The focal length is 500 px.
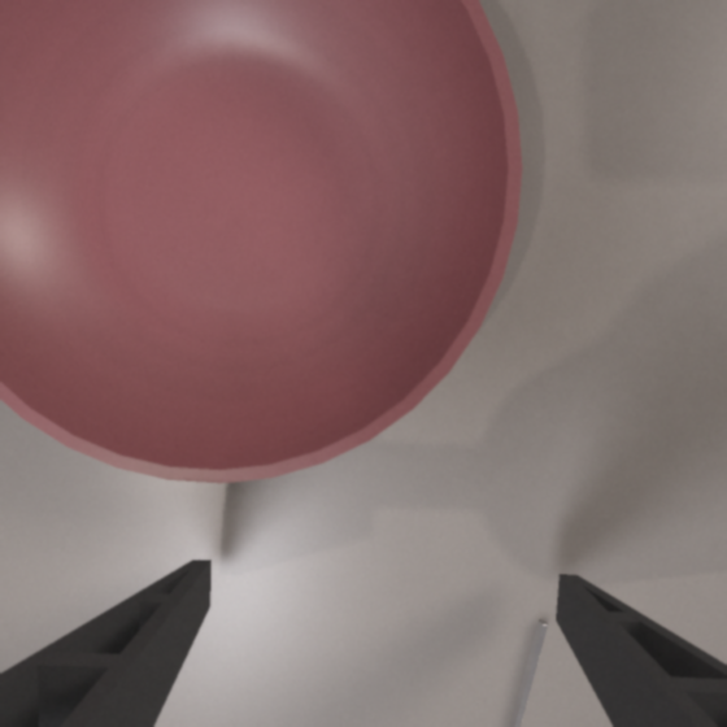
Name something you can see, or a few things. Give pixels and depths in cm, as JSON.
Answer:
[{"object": "bowl", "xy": [246, 222], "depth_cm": 13.5}]

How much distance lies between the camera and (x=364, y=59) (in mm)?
124

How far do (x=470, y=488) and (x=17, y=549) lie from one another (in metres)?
0.133

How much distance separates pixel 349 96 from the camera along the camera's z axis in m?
0.130

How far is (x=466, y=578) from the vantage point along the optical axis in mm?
148

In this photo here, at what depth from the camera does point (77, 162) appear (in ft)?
0.427

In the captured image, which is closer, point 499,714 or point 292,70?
point 292,70

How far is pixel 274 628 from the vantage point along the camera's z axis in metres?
0.149

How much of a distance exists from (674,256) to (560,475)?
0.069 metres

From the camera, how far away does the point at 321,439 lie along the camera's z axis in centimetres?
11.4

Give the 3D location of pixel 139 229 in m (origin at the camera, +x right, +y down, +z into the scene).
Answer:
(-0.060, -0.036, 0.135)

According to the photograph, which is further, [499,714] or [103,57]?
[499,714]

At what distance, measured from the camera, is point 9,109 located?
0.391 feet

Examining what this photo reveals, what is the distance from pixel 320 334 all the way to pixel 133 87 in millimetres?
80

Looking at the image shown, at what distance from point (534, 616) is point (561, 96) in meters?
0.148

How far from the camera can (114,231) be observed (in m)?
0.135

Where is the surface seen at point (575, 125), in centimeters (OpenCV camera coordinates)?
(5.8, -6.5, 13.7)
